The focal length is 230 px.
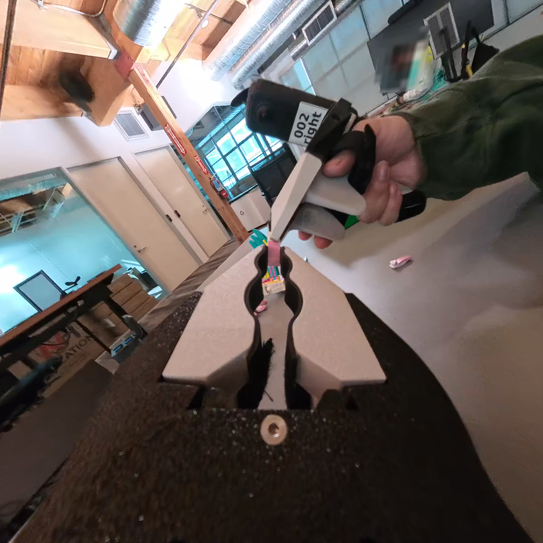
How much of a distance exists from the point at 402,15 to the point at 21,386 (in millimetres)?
6874

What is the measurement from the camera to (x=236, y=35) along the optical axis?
3.76m

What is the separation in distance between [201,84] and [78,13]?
188.4 centimetres

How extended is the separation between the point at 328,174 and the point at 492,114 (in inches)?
6.02

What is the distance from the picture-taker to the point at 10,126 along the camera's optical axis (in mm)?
2947

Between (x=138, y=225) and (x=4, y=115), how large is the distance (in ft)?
6.29

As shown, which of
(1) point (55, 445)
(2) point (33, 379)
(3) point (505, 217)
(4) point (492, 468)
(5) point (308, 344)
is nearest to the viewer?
(5) point (308, 344)

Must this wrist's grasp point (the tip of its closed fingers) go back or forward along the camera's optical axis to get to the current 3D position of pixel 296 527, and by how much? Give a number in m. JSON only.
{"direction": "back", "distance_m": 0.114}

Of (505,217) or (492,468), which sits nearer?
(492,468)

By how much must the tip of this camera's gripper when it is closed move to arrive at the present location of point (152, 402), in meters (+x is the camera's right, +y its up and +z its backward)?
(-0.030, -0.048, 0.094)

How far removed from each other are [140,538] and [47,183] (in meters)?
4.65

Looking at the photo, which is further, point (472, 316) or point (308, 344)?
point (472, 316)

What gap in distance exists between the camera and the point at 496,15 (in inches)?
151.19

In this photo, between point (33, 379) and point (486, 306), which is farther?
point (33, 379)

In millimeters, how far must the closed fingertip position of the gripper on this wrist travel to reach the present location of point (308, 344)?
89

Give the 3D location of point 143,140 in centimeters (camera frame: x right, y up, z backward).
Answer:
(-247.7, 254.3, -441.0)

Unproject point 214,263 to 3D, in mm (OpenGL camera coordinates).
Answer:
(-1091, 149, -4361)

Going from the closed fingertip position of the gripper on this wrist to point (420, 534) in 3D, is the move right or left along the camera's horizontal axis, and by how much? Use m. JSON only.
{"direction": "right", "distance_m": 0.024}

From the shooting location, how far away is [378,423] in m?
0.05

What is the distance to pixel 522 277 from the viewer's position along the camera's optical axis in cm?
18.7

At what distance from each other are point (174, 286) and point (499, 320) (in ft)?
14.96

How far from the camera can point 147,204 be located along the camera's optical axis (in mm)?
4245

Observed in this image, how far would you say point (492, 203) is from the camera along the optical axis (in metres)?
0.29

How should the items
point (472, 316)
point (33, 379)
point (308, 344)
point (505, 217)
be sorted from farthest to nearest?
point (33, 379), point (505, 217), point (472, 316), point (308, 344)

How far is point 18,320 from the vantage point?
8.937ft

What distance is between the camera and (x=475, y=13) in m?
3.55

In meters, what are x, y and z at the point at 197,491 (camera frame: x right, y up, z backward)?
(-0.013, -0.040, -0.041)
